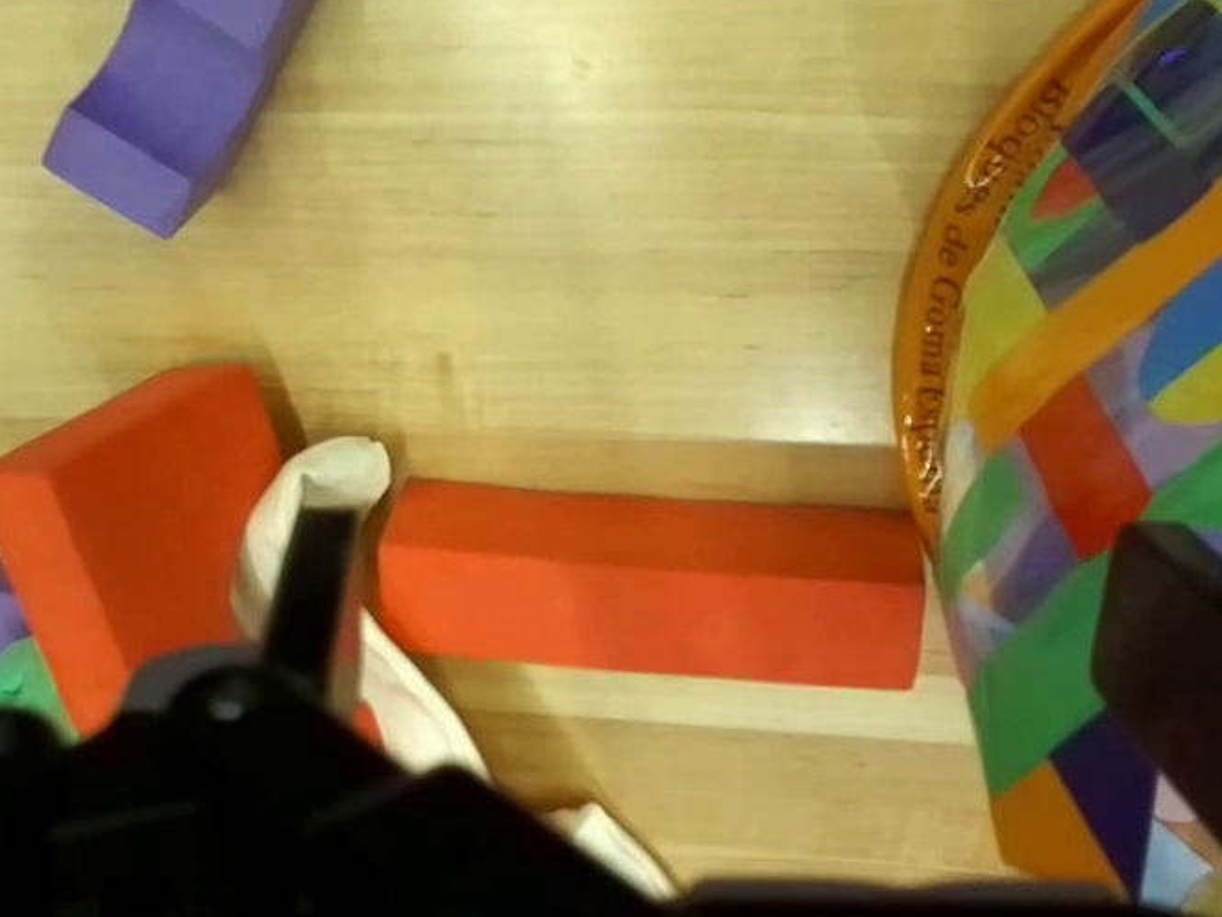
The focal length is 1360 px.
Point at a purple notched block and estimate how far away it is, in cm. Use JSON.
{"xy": [189, 56], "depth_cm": 33.9}
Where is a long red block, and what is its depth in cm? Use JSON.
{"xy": [653, 585], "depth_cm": 37.1}
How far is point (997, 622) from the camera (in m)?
0.22
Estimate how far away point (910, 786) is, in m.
0.44
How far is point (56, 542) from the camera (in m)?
0.34
